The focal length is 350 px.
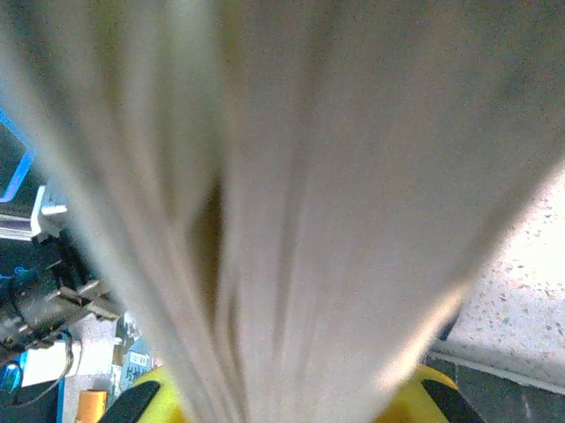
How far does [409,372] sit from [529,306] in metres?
0.183

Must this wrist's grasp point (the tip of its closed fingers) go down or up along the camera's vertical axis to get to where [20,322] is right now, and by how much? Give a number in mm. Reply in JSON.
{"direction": "down", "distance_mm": 47}

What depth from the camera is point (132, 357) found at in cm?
50.7

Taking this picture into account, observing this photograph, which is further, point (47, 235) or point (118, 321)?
point (118, 321)

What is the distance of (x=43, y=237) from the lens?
26.4 cm

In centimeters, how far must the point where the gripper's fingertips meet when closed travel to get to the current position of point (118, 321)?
56.2

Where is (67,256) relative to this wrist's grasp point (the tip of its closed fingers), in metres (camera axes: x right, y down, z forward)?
(-0.165, -0.004, 0.166)

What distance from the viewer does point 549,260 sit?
0.198 metres

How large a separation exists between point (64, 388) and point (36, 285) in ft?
1.934

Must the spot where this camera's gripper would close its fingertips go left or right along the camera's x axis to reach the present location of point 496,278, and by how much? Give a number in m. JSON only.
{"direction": "right", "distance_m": 0.132}

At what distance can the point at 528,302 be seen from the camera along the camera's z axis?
20.1cm

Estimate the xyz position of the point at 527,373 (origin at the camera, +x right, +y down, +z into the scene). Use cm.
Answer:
(13.9, 9.0, 19.5)

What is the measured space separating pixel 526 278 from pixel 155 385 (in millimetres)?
220

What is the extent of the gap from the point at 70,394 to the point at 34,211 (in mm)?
549

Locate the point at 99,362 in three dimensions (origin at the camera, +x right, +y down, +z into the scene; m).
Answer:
(-0.323, 0.259, 0.599)

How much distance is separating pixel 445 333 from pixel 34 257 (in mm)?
301

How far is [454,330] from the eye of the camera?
0.225 meters

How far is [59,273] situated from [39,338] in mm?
64

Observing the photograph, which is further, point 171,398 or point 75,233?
point 75,233

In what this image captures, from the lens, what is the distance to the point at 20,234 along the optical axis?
31.79 inches

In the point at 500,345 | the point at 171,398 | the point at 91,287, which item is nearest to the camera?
the point at 171,398

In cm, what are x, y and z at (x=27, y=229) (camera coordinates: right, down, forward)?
(-61.3, 3.5, 81.9)

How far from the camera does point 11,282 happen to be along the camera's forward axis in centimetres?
27.0

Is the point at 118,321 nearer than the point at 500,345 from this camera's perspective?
No

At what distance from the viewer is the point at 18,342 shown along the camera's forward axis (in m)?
0.264

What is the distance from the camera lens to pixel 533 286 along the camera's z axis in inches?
7.91

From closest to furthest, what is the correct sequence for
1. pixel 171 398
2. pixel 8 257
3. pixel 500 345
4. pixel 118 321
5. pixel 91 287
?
pixel 171 398 → pixel 500 345 → pixel 91 287 → pixel 118 321 → pixel 8 257
